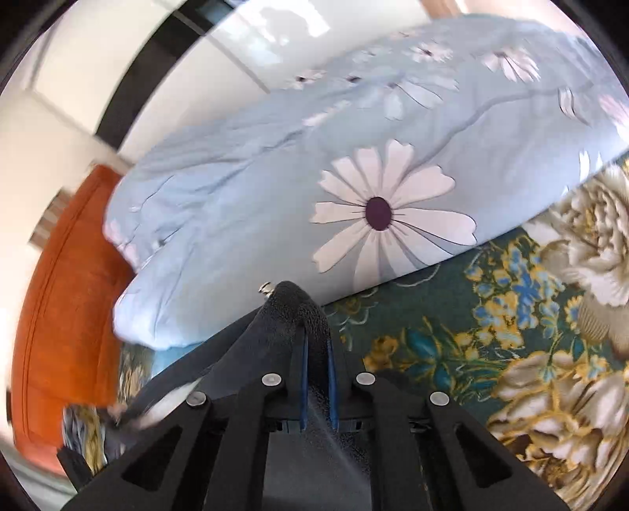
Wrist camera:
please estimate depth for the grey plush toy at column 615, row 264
There isn't a grey plush toy in this view.

Depth estimate for the spot at pixel column 489, row 413, please.
13.7 cm

Give a pixel on a dark green floral cover, and its distance along the optical axis in cm.
column 472, row 334, 17.8 cm

Camera-to-puffy pale blue duvet at column 315, row 177 range?
33.3 cm

